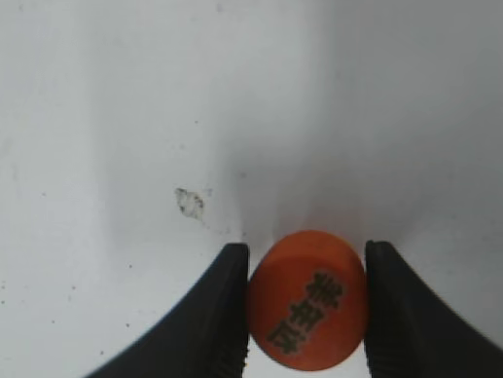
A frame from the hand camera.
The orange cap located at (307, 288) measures 27 millimeters across.
